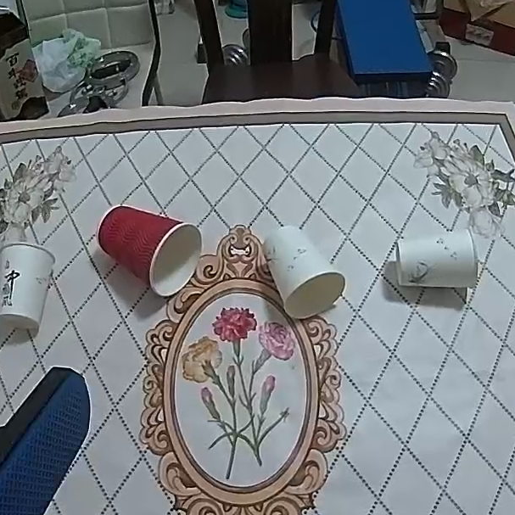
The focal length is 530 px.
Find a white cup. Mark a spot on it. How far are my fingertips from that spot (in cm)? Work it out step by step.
Where the fingertips would meet: at (311, 367), depth ≈ 12.9 cm
White cup: at (309, 283), depth ≈ 55.6 cm
Forward = object depth − fingertip depth = 55.6 − 12.9 = 42.7 cm
Right of the fingertips ≈ 0.1 cm
Down from the fingertips ≈ 2.8 cm
Distance = √(forward² + right² + down²) = √(42.7² + 0.1² + 2.8²) = 42.8 cm
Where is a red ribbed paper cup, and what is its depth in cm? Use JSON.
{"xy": [153, 245], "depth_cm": 55.7}
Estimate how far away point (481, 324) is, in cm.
59.9
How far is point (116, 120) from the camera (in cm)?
79.3
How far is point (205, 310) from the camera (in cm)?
60.2
